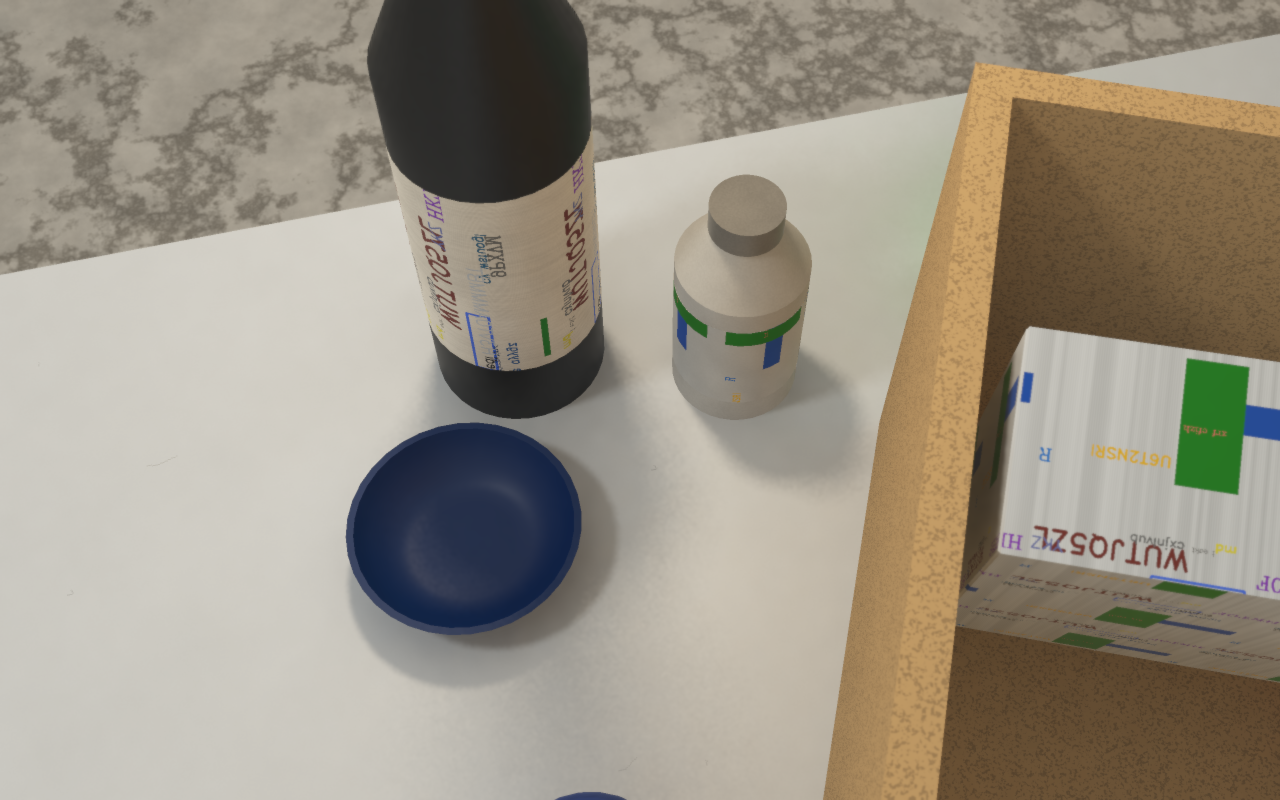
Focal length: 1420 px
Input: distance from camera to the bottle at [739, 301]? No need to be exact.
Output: Approximately 0.56 m.
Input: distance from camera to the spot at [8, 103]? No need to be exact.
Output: Approximately 1.93 m.
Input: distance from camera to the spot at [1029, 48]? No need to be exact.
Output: Approximately 1.97 m.
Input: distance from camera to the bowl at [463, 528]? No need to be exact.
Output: Approximately 0.60 m.
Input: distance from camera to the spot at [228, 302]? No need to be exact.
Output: Approximately 0.66 m.
